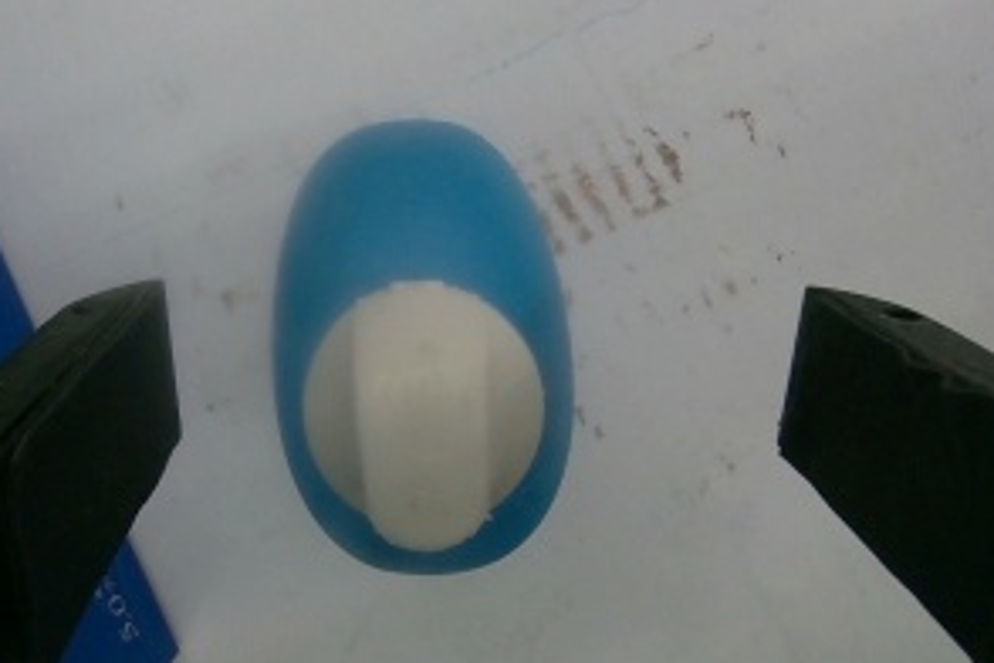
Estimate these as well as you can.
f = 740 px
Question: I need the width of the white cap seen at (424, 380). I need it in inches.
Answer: 1.3

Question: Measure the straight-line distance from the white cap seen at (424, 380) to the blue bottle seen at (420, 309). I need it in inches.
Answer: 0.4

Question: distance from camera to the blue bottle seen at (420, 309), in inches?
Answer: 3.9

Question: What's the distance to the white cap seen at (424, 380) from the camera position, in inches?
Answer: 3.6

